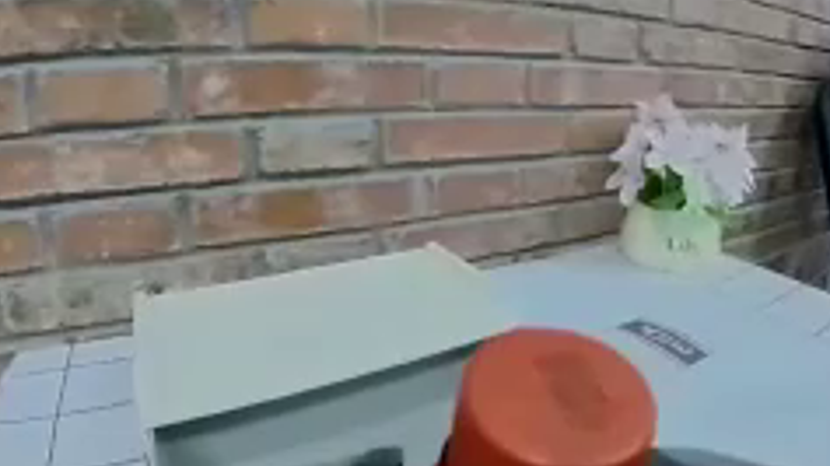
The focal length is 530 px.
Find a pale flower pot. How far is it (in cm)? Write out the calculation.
Location: (656, 236)
Edges: (620, 233), (718, 245)
Size in the image = √((718 − 620)² + (245 − 233)²) = 99 px
Actual size ≈ 12.3 cm
Depth = focal length × actual size / size in the image = 530 × 12.3 / 99 = 65.8 cm
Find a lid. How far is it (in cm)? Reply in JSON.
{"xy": [548, 450], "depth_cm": 6.8}
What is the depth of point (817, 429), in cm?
34.6
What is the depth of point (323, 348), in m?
0.31
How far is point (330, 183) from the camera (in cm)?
50.7
